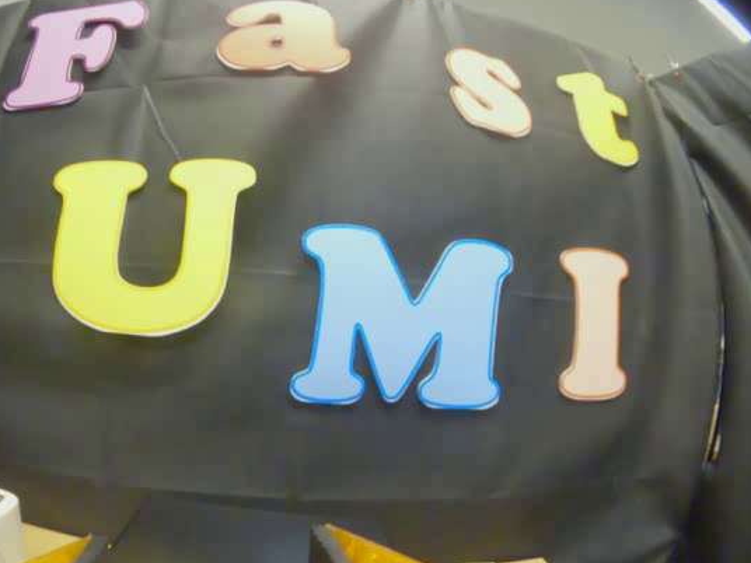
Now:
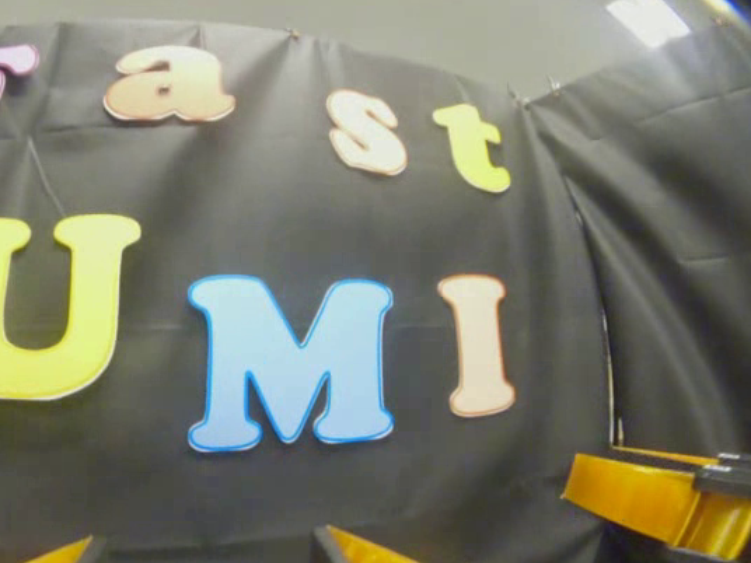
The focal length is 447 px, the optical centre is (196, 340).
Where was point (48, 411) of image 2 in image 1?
[156, 347]
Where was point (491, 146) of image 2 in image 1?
[617, 118]
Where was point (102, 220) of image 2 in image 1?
[218, 165]
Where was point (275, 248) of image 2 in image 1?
[393, 201]
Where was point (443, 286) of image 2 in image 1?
[566, 257]
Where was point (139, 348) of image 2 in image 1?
[251, 291]
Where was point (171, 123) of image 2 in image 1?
[286, 74]
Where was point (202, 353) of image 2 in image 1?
[313, 301]
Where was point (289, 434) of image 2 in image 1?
[392, 393]
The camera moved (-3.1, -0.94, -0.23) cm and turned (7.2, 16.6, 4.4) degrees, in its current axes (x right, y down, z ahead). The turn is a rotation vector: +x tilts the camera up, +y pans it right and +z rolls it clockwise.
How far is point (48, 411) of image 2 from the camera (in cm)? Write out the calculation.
Same point in image 1: (156, 347)
Lens distortion: too large to triangulate
Depth by eye ~ 67.4 cm
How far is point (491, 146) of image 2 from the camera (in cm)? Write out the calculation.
Same point in image 1: (617, 118)
Lens distortion: too large to triangulate
Depth by eye ~ 84.1 cm
